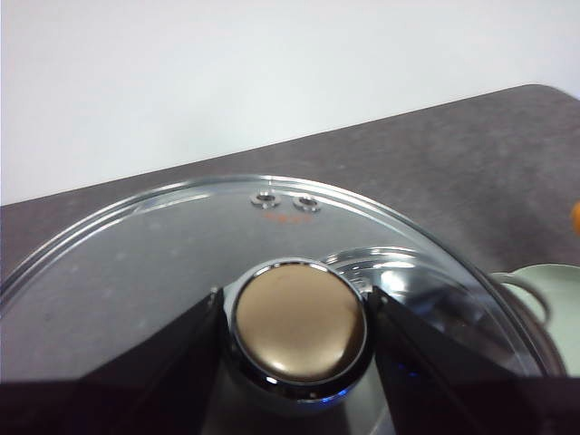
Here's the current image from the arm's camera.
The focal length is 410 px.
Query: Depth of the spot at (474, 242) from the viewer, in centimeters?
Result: 60.0 centimeters
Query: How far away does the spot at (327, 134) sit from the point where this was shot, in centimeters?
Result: 85.3 centimeters
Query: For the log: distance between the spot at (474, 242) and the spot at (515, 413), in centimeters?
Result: 58.7 centimeters
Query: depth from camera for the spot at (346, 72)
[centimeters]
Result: 78.3 centimeters
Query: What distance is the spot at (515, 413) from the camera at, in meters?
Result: 0.059 meters
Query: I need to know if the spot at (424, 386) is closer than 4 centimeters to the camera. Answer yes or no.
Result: no
